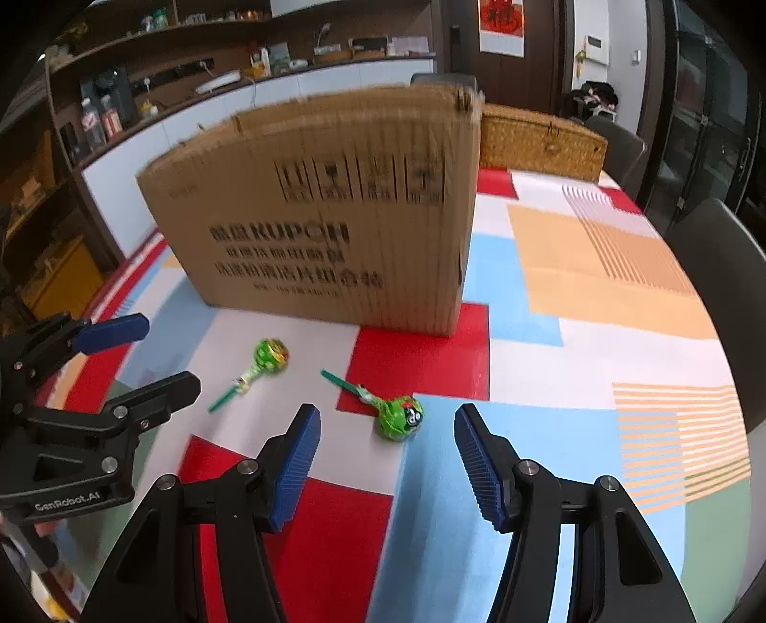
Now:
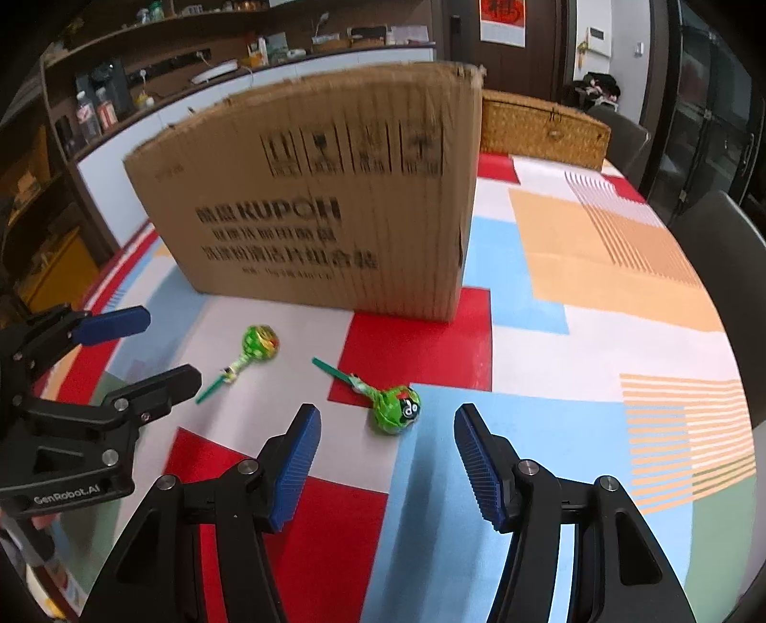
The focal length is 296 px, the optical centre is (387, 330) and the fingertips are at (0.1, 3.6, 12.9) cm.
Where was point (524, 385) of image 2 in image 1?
[521, 394]
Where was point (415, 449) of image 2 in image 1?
[419, 454]
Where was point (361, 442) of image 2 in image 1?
[367, 448]
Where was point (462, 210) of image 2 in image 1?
[461, 235]
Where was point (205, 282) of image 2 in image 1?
[215, 295]
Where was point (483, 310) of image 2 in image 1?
[481, 325]
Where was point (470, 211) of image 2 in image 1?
[469, 234]
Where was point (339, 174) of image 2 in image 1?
[348, 201]
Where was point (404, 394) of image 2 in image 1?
[408, 403]
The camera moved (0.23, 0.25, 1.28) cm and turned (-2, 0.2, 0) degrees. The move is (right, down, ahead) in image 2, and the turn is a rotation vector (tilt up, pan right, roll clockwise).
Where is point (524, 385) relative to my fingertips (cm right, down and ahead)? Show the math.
Match in image 1: (521, 394)
Lens distortion: small
Without the rotation = (521, 394) rotated by (2, -0.2, 0) degrees = (519, 383)
Shift in x = 519 - 524 = -5 px, too small to triangulate
Depth by eye ~ 16.4 cm
Right of the camera ~ 8.3 cm
Down from the camera ~ 3.4 cm
From the fingertips = (right, down, depth) - fingertips = (8.3, 3.4, 16.4) - (0.1, 3.6, 12.9) = (8.2, -0.2, 3.5) cm
Would the fingertips close on that exact spot? no
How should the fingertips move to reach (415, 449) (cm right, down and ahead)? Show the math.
Match in image 1: (419, 454)
Lens distortion: small
Without the rotation = (419, 454) rotated by (2, -0.2, 0) degrees = (418, 442)
Shift in y = 442 - 449 = -7 px, too small to triangulate
Depth by eye ~ 14.8 cm
Right of the camera ~ 1.5 cm
Down from the camera ~ 6.3 cm
From the fingertips = (right, down, depth) - fingertips = (1.5, 6.3, 14.8) - (0.1, 3.6, 12.9) = (1.4, 2.7, 1.9) cm
Would the fingertips close on that exact spot? no
